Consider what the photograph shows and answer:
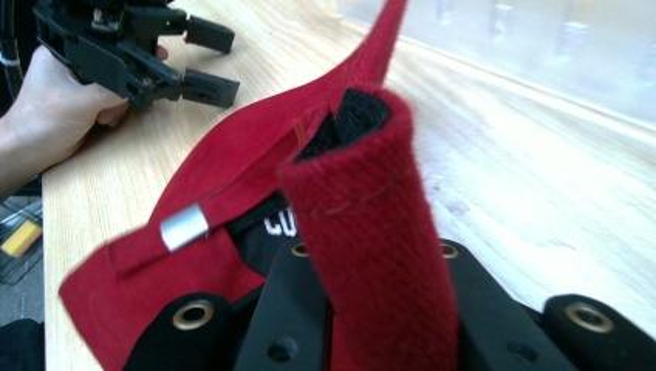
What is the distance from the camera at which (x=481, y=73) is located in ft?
0.76

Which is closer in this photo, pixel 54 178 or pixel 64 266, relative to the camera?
pixel 64 266

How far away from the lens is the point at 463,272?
0.245 feet

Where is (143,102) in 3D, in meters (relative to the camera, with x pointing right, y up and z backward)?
(-0.129, 0.058, -0.234)

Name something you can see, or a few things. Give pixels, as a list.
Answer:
- red band [364,217]

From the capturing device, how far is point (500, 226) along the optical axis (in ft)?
0.57

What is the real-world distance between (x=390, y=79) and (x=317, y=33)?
98mm

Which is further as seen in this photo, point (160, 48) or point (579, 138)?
point (160, 48)

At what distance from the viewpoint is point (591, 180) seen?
0.570 feet

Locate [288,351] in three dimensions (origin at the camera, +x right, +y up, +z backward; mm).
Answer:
(-6, -27, -54)

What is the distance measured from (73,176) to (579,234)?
362 mm

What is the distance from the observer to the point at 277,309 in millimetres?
61

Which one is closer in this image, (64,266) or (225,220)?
(225,220)

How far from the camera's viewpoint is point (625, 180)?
170mm

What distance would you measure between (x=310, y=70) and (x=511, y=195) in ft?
0.60

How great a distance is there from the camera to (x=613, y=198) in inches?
6.55

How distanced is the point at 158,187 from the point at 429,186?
0.19 m

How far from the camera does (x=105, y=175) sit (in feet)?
0.90
